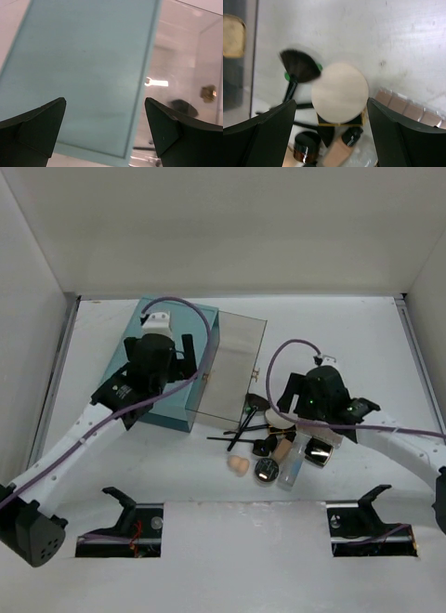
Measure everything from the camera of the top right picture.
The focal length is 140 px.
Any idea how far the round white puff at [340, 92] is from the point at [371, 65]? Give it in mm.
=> Looks like 60 millimetres.
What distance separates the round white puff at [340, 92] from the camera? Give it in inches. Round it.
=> Depth: 8 inches.
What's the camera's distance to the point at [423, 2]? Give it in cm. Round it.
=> Maybe 17 centimetres.
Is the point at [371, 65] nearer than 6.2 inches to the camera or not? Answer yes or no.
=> No.
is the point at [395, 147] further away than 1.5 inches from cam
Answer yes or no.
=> Yes.
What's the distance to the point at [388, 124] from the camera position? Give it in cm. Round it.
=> Around 9 centimetres.
